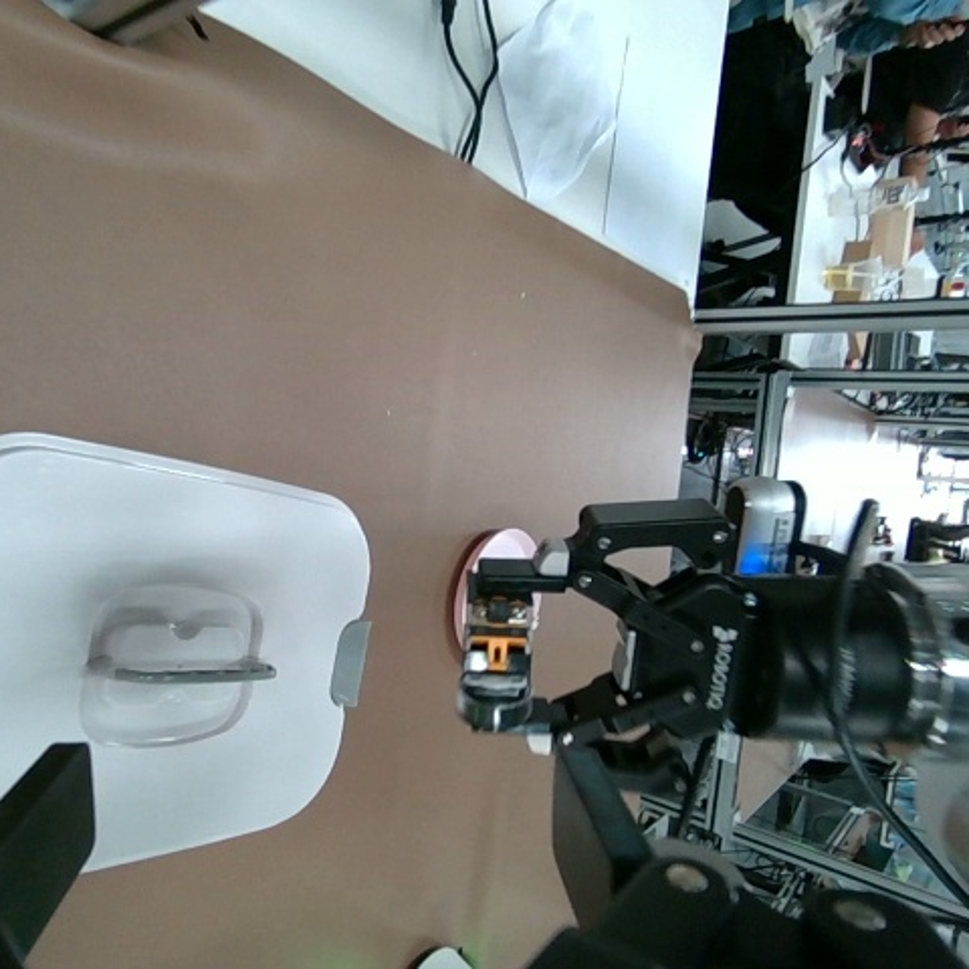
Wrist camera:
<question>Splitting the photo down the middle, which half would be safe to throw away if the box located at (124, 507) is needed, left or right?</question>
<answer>right</answer>
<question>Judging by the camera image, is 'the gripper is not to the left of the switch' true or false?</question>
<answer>false</answer>
